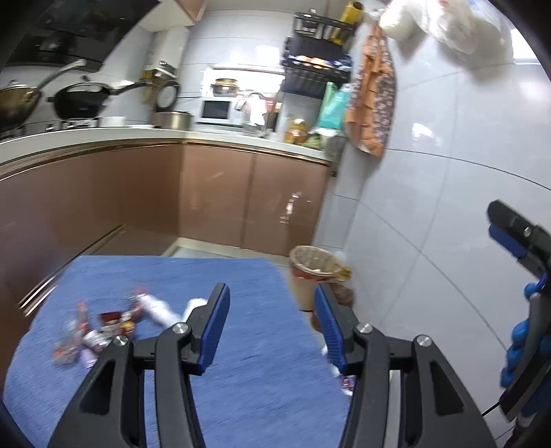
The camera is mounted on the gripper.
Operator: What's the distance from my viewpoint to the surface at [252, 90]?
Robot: ~1.53 m
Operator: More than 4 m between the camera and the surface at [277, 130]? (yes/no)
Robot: No
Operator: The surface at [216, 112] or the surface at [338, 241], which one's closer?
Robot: The surface at [338, 241]
